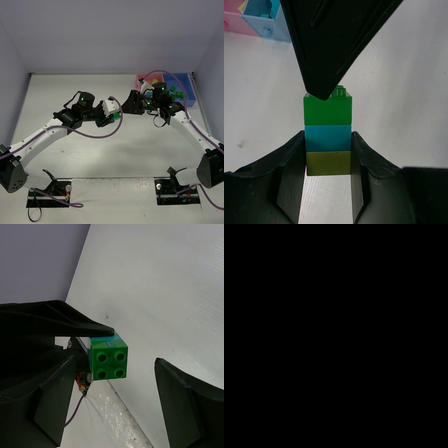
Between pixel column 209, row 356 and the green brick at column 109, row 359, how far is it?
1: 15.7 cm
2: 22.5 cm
2
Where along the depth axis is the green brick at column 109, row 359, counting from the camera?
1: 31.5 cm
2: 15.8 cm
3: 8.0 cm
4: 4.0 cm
2
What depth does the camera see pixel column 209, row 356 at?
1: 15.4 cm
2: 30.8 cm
2
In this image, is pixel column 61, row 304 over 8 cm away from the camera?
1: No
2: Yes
2
